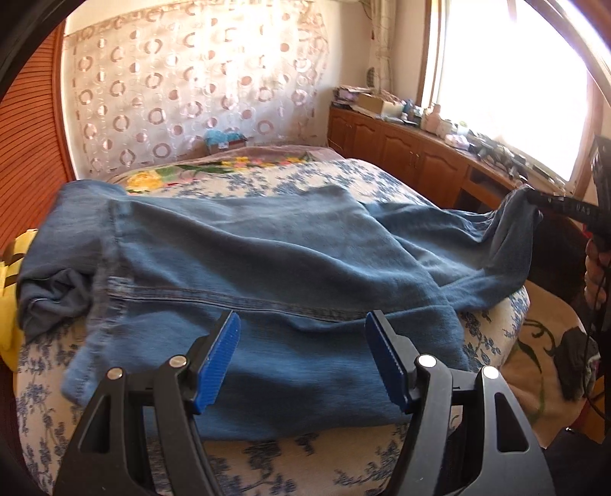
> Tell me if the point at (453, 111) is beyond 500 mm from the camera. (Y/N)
Y
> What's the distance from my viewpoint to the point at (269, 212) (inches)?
9.4 in
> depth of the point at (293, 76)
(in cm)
160.9 cm
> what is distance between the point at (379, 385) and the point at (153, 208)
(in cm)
22.9 cm
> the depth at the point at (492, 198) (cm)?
90.7 cm
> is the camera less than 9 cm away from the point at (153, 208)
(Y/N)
N
